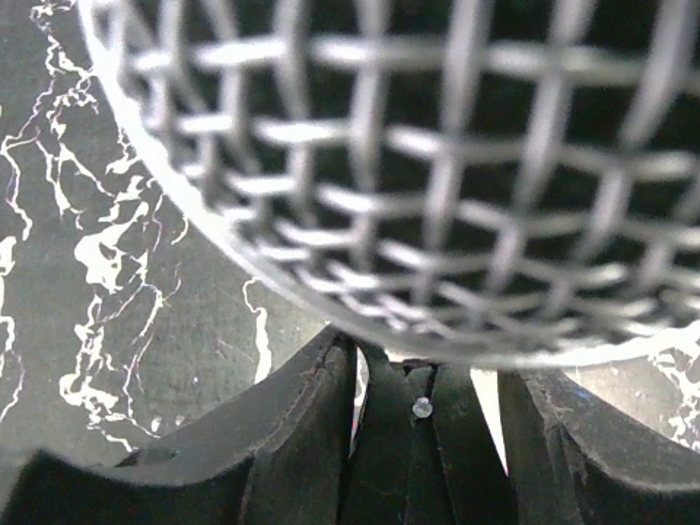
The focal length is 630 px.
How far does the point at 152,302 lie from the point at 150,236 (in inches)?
1.65

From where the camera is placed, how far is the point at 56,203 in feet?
1.310

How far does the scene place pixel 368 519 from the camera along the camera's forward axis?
4.64 inches

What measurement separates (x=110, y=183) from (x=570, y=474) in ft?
1.256

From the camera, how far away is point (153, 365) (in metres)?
0.358

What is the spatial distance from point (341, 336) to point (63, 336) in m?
0.273

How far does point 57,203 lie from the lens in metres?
0.399

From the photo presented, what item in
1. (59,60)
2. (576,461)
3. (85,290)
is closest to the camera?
(576,461)

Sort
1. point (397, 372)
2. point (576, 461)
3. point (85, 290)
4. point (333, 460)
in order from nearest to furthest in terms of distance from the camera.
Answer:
point (576, 461), point (333, 460), point (397, 372), point (85, 290)

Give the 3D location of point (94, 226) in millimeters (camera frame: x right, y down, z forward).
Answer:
(-148, -21, 393)

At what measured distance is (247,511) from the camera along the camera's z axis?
0.204 ft

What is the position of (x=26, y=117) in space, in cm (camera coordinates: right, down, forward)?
(-20.0, -9.1, 42.5)

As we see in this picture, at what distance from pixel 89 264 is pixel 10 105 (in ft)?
0.417

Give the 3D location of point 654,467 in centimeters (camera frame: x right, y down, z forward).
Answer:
(3.4, 2.3, 6.7)

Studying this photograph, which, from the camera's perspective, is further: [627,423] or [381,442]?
[381,442]

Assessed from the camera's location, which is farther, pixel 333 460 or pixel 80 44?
pixel 80 44

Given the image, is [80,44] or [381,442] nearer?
[381,442]

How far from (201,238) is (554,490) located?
338 mm

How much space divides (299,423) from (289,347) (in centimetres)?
27.5

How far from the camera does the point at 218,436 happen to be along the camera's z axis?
0.088 m

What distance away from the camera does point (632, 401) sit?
35.0cm

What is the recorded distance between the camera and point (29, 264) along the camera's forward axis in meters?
0.383

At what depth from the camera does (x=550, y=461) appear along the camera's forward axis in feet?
0.256
